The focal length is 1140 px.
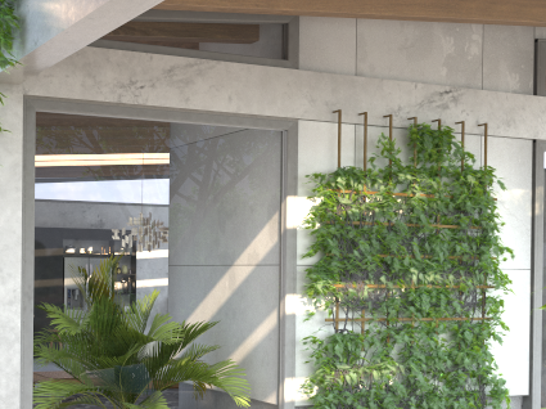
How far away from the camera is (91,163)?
702cm

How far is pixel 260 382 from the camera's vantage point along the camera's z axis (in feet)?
24.4

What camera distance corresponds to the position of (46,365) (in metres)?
6.82

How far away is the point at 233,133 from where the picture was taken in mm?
7443

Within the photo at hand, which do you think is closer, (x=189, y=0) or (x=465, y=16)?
(x=189, y=0)

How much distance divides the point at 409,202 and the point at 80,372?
2471mm

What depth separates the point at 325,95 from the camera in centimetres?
769

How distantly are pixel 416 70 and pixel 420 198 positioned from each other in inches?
36.8

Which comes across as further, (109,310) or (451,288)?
(451,288)

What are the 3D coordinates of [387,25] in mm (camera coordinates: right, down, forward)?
(795, -1237, 7975)

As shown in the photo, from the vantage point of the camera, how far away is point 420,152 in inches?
314

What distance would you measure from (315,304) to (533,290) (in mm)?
1981

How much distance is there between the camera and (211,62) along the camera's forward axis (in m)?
7.34

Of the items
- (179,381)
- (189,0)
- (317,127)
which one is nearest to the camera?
(189,0)

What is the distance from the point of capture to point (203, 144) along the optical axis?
7.34 metres

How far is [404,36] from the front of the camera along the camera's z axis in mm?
8028

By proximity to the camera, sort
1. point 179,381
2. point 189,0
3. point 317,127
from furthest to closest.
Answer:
point 317,127 → point 179,381 → point 189,0

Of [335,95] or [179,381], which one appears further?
[335,95]

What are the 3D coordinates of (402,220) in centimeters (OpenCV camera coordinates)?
(91, 11, 796)

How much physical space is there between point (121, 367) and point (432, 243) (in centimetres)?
230

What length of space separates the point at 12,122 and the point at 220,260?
1560 millimetres

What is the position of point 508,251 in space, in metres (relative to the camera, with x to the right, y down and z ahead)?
(1.70, 0.34, 8.17)

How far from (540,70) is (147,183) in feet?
10.6
